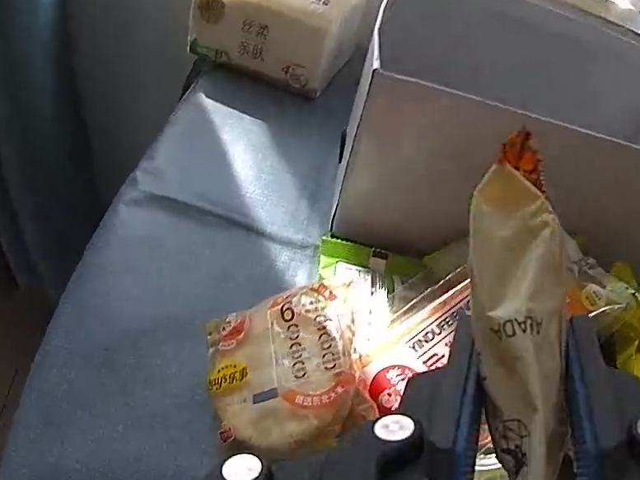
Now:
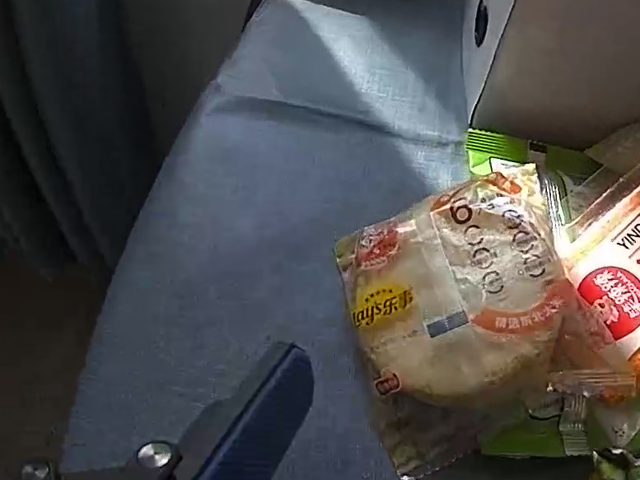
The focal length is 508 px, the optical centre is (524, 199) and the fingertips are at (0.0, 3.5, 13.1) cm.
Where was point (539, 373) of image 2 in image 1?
[332, 440]
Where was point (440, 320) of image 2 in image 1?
[261, 393]
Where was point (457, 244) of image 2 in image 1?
[281, 337]
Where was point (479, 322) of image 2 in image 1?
[285, 398]
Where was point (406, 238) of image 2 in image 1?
[250, 327]
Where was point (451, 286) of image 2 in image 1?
[272, 369]
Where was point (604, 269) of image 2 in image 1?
[395, 366]
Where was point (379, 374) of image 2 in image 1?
[221, 426]
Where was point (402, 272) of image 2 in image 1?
[244, 353]
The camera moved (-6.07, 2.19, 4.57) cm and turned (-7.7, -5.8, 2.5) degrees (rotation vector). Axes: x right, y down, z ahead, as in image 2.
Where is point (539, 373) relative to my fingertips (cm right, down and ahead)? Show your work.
In image 1: (332, 440)
Lens distortion: too large to triangulate
Depth: about 14.8 cm
Right of the camera: about 0.5 cm
Down from the camera: about 5.3 cm
From the fingertips = (right, down, depth) - fingertips = (0.5, 5.3, 14.8) - (0.0, 3.5, 13.1) = (0.5, 1.8, 1.7) cm
Between the fingers? no
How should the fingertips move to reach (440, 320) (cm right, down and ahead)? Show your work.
In image 1: (261, 393)
Lens distortion: too large to triangulate
Depth: about 15.4 cm
Right of the camera = (x - centre x) * depth / focal length = (440 - 524) * 15.4 / 508 = -2.5 cm
Down from the camera = (y - centre y) * depth / focal length = (320 - 199) * 15.4 / 508 = 3.7 cm
From the fingertips = (right, down, depth) - fingertips = (-2.5, 3.7, 15.4) - (0.0, 3.5, 13.1) = (-2.5, 0.2, 2.3) cm
Between the fingers? no
